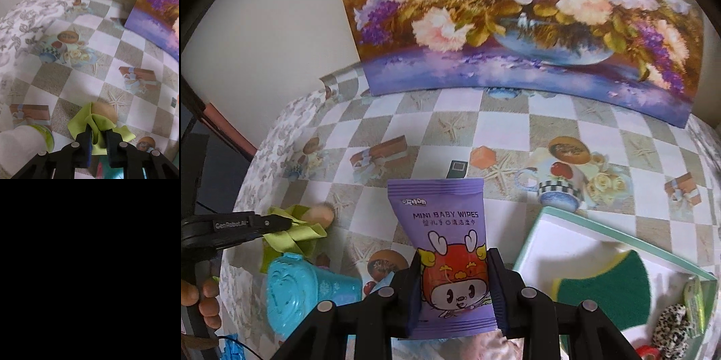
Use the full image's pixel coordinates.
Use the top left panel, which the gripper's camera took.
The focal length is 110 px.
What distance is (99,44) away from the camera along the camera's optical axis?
0.225 metres

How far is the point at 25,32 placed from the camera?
0.223m

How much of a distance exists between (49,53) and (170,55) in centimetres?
33.6

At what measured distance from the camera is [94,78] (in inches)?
8.00

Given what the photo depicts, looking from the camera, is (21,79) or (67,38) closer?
(21,79)

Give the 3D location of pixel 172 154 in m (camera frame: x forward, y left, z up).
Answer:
(0.170, -0.210, -0.163)

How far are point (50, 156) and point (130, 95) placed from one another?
18.1 centimetres

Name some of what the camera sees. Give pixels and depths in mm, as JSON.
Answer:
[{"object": "checkered tablecloth", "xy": [80, 75], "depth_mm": 202}, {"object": "green label", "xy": [49, 139], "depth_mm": 136}]

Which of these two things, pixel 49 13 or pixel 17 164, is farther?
pixel 49 13

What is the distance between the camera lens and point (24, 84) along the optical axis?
0.188m

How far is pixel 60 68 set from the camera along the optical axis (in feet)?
0.664

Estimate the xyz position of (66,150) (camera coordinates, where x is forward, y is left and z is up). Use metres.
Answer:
(0.064, 0.017, -0.042)

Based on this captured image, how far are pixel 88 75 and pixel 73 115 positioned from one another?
79 millimetres

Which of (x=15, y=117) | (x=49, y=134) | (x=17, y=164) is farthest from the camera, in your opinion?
(x=15, y=117)

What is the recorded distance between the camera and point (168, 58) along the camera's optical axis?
240 millimetres

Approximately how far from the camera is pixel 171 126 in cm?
18.9

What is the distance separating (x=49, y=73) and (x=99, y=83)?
10.0 centimetres

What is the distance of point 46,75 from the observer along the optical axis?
0.196m
